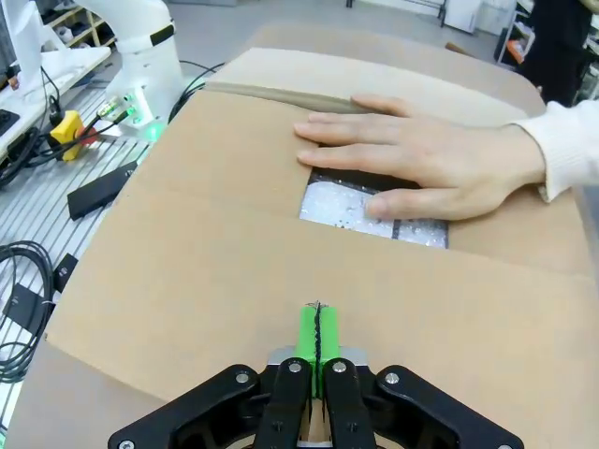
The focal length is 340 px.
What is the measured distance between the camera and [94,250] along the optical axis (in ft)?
0.591

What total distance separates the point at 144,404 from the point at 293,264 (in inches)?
6.68

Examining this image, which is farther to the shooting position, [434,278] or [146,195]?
[146,195]

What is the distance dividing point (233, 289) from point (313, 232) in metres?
0.057

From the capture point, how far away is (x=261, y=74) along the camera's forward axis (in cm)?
29.5

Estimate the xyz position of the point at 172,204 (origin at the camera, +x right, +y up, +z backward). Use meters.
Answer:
(-0.083, 0.018, -0.209)

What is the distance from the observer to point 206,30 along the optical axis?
8.167 feet

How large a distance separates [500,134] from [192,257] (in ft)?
0.750

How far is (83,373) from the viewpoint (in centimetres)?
22.9

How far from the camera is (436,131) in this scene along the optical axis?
0.225 metres

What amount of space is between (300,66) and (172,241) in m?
0.223

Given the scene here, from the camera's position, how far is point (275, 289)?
0.576 ft

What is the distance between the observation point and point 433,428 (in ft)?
0.256

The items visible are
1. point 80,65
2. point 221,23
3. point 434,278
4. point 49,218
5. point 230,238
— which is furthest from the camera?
point 221,23

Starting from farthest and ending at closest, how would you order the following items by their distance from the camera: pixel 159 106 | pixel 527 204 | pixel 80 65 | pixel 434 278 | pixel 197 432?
pixel 80 65 → pixel 159 106 → pixel 527 204 → pixel 434 278 → pixel 197 432

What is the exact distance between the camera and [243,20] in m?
2.640

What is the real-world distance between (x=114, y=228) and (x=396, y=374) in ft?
0.593

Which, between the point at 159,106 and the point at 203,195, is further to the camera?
the point at 159,106

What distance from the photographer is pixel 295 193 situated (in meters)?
0.226

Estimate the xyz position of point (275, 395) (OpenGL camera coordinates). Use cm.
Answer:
(-0.7, -4.6, -8.9)

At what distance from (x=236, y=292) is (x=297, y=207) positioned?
0.072 m

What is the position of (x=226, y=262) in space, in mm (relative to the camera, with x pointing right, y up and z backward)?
(-41, -17, -187)

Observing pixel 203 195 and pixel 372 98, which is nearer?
pixel 203 195
